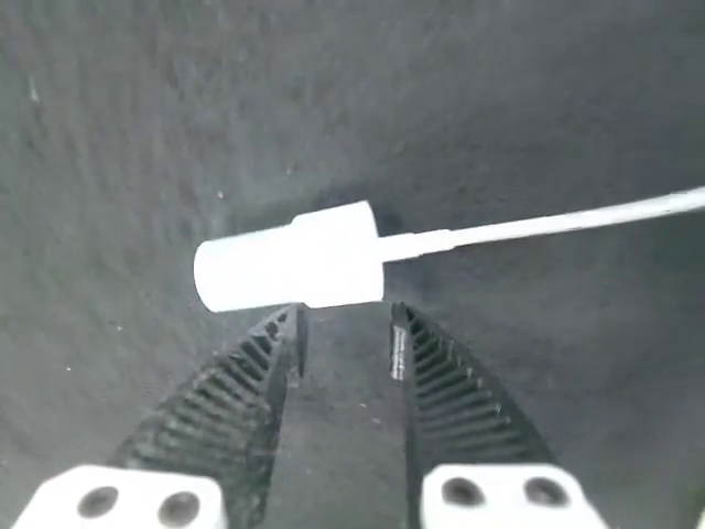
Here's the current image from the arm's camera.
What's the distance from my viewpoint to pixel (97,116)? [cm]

Roughly 11.7cm

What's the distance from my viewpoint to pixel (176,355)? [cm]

Roughly 14.7cm

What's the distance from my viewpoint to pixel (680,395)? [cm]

Roughly 14.2cm

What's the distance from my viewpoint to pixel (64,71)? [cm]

Roughly 11.3cm

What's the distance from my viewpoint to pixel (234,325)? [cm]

Roughly 14.2cm

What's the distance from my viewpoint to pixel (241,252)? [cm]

Roughly 11.8cm

